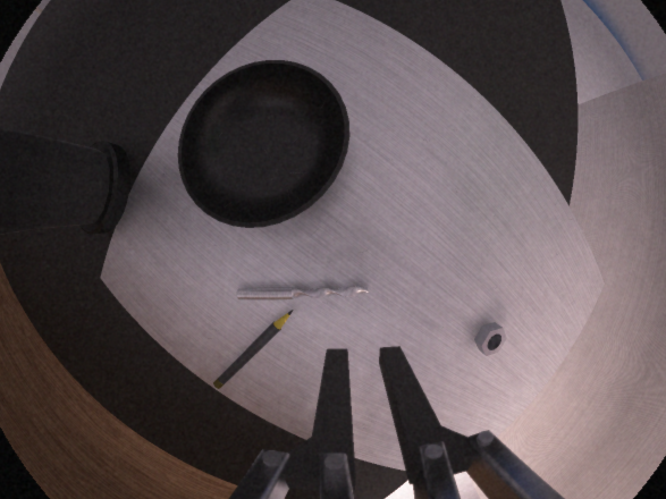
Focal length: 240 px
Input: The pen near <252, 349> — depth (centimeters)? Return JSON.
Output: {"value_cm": 16.9}
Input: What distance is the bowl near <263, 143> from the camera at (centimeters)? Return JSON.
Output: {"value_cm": 15.4}
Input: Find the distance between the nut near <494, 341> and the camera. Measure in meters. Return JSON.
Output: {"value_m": 0.175}
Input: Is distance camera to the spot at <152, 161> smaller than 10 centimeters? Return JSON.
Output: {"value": false}
